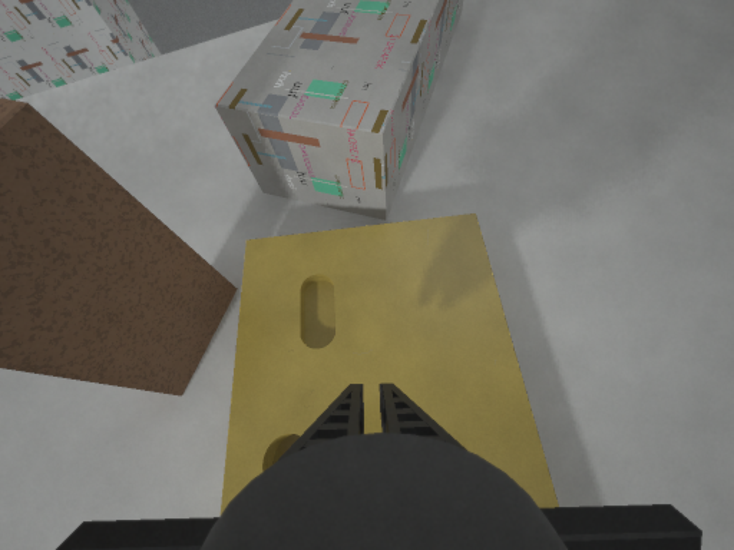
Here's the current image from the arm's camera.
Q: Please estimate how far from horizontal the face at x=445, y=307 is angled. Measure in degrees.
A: 0
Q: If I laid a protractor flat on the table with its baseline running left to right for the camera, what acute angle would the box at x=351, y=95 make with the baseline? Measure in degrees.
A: 72
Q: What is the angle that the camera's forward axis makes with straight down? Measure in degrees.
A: 26
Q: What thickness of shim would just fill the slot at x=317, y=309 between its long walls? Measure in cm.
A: 2
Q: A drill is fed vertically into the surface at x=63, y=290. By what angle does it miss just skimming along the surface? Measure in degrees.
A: 0
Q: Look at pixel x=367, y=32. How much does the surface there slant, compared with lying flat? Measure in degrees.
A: 0
